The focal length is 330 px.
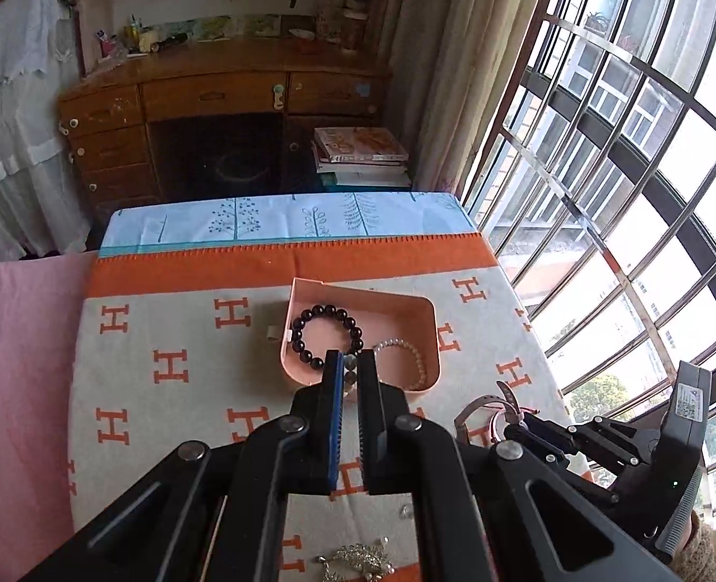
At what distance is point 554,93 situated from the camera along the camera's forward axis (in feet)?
2.029

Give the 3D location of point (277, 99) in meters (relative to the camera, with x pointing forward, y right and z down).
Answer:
(0.899, -0.259, -0.610)

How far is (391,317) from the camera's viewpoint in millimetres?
432

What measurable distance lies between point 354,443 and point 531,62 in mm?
989

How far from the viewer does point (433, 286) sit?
18.94 inches

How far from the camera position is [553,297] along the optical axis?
29.10 inches

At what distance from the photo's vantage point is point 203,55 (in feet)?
2.745

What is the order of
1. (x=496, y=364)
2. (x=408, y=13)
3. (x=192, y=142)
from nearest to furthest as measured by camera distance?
(x=496, y=364), (x=408, y=13), (x=192, y=142)

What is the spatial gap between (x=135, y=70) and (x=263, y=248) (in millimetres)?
951

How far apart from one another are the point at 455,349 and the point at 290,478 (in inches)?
15.23

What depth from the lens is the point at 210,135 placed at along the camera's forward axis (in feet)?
3.316

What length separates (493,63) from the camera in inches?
20.38

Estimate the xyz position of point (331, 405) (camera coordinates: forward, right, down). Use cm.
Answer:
(8.8, -0.7, 3.2)

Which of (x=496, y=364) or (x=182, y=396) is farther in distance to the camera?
(x=496, y=364)

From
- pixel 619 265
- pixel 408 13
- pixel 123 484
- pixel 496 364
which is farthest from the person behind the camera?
pixel 408 13

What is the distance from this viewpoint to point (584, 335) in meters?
0.649

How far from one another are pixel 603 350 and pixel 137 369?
87.3cm

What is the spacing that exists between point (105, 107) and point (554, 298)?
1.478 m

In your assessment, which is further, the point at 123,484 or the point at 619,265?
the point at 619,265

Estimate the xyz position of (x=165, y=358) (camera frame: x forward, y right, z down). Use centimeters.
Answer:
(34.3, -23.2, 8.5)

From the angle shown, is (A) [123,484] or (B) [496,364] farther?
(B) [496,364]

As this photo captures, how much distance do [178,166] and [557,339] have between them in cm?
143.1

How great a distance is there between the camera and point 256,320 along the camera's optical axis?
0.398 m
